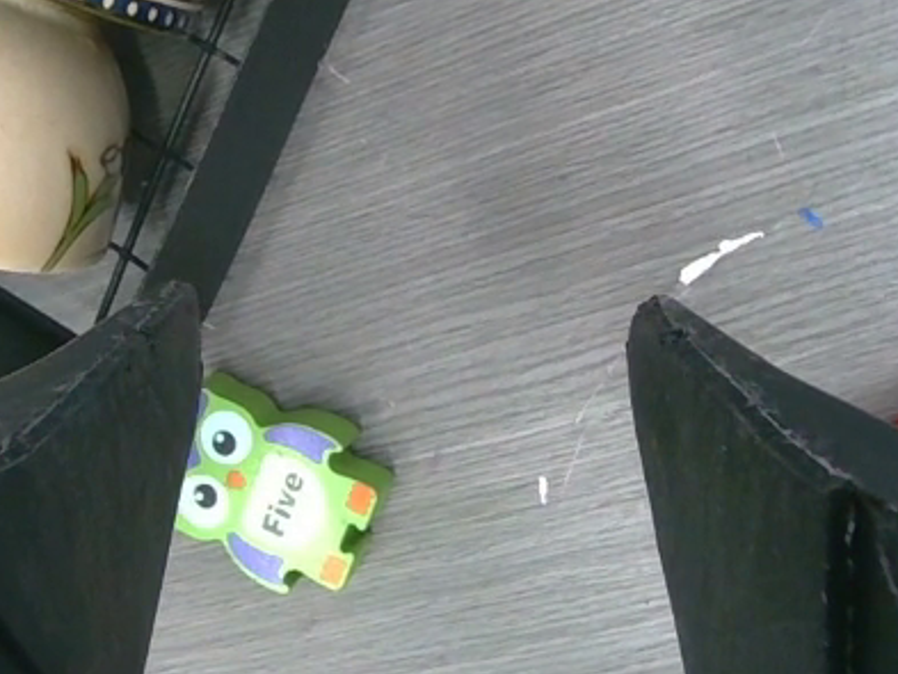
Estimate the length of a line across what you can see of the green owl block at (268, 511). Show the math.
Real size ≈ 5.6 cm
Edges: (246, 572), (306, 409)
Size in the image = √((306 − 246)² + (572 − 409)²) = 174 px
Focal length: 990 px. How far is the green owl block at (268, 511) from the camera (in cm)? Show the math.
Depth = focal length × real size / size in the image = 990 × 5.6 / 174 = 31.9 cm
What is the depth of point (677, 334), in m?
0.12
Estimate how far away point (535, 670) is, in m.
0.31
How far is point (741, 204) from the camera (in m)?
0.29
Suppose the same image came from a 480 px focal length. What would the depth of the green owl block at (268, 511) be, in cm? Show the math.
Depth = focal length × real size / size in the image = 480 × 5.6 / 174 = 15.4 cm
